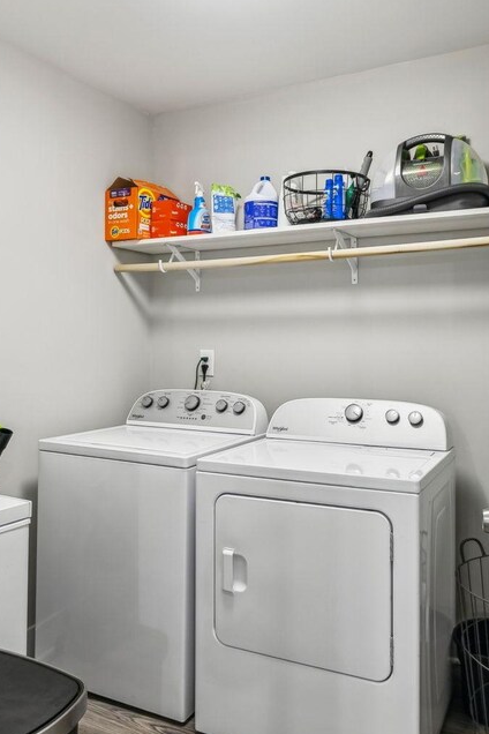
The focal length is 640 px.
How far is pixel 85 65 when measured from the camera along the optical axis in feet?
8.34

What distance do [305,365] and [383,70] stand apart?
48.9 inches

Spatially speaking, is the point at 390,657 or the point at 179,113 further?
the point at 179,113

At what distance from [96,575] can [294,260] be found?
4.41 feet

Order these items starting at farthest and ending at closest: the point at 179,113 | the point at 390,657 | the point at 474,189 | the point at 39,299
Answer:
the point at 179,113 > the point at 39,299 > the point at 474,189 > the point at 390,657

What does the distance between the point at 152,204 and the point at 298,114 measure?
74 centimetres

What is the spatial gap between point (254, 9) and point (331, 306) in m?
1.13

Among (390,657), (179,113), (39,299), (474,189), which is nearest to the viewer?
(390,657)

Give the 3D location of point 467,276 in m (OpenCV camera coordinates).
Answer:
(0.84, -0.34, 2.34)

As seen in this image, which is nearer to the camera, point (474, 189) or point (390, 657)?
point (390, 657)

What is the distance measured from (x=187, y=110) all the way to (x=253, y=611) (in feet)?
7.37

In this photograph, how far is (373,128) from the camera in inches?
99.6

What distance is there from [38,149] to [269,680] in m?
2.07

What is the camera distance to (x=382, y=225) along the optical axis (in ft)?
7.48

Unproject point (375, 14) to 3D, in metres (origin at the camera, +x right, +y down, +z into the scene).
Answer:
(0.45, -1.21, 2.11)

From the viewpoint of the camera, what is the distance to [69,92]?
104 inches

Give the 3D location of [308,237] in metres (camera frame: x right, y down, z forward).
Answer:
(0.26, -0.53, 2.57)

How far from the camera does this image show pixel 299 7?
2.06m

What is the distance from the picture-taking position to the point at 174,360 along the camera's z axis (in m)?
3.04

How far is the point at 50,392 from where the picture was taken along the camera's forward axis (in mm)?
2582

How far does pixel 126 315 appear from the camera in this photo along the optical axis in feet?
9.70

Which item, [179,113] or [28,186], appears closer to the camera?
[28,186]

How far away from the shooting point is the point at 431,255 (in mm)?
2398
